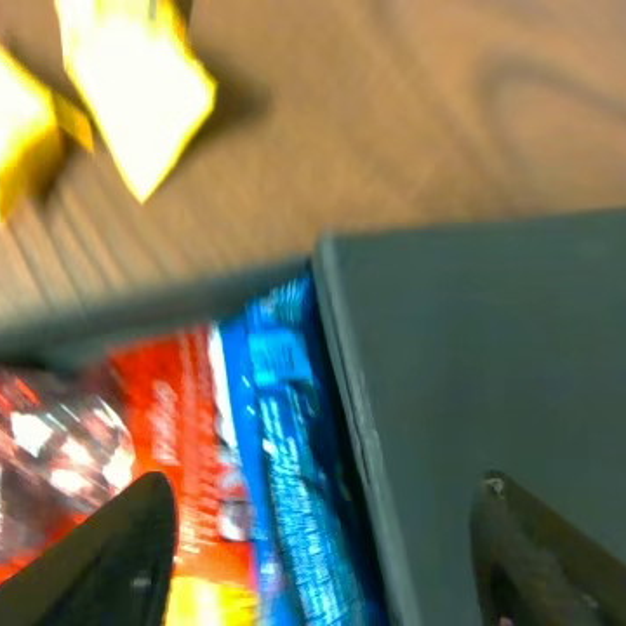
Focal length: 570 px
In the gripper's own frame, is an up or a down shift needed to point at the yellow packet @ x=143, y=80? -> Up
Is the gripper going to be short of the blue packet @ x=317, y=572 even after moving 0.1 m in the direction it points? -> No
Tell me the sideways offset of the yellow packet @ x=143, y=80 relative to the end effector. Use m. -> Left: 0.081 m
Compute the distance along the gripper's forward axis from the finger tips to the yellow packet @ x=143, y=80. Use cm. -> ~20.3 cm
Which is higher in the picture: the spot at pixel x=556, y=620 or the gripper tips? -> The gripper tips
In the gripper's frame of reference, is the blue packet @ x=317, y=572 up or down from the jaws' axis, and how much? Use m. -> Down: 0.088 m
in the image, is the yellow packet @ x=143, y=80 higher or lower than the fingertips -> Higher
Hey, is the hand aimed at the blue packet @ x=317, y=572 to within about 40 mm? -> No
